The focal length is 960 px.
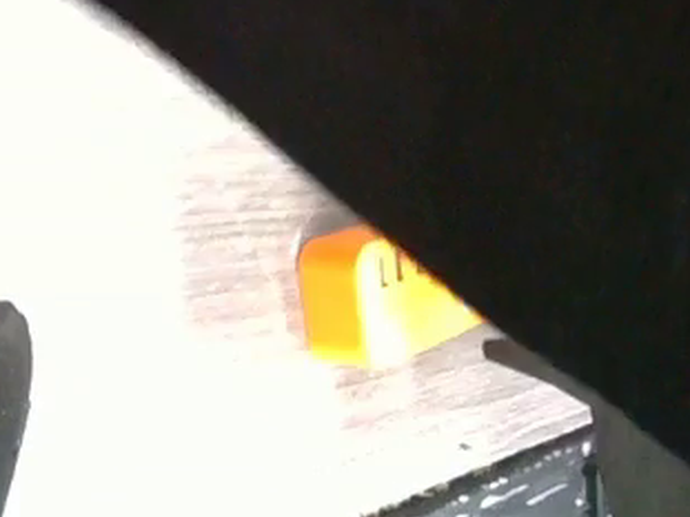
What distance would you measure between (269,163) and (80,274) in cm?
9.0

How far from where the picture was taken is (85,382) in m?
0.308

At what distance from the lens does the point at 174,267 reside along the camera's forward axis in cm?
33.1

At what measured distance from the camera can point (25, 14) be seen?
0.936 ft

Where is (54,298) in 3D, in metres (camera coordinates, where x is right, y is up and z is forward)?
(-0.091, -0.012, 0.298)

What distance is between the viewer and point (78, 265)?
0.996 feet

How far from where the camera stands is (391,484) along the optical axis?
422mm

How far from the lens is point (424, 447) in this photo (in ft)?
1.440

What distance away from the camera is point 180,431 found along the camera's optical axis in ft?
1.105

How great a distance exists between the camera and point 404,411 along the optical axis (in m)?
0.427

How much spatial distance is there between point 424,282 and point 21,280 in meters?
0.160

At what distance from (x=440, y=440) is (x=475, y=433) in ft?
0.090

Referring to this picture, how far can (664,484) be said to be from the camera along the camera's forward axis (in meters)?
0.114

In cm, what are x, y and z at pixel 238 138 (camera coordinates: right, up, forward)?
(-3.9, 4.4, 35.0)

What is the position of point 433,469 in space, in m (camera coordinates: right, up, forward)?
(0.040, -0.096, 0.445)
